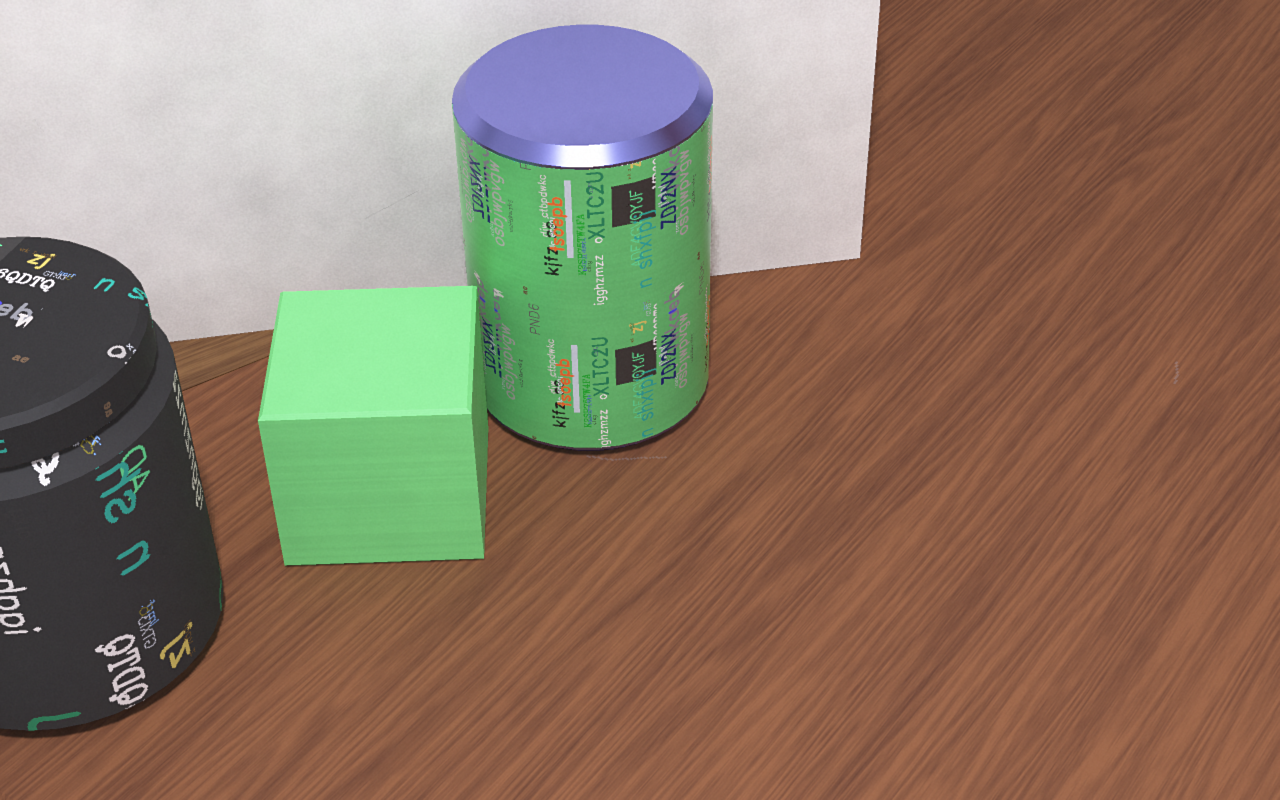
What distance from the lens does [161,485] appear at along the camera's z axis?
0.475m

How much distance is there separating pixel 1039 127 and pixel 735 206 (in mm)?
153

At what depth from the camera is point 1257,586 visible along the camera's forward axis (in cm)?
53.7

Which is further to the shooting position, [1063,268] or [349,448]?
[1063,268]

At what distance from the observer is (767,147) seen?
62.2 cm

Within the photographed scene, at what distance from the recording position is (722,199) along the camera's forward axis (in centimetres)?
63.2

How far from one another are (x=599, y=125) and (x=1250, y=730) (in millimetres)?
236

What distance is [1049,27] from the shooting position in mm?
779

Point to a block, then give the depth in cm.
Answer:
[377, 425], 51.3 cm

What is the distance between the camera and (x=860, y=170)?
635 mm

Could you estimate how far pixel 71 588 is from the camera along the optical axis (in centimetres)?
46.7

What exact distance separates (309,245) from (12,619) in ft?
0.605

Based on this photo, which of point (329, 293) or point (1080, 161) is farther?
point (1080, 161)

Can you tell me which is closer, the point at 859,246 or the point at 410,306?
the point at 410,306

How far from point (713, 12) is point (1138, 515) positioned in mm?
198

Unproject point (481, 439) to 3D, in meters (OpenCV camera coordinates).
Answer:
(-0.046, 0.011, 0.554)

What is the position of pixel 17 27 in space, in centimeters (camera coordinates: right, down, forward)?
(-17.8, -10.7, 54.7)

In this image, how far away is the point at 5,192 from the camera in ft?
1.902
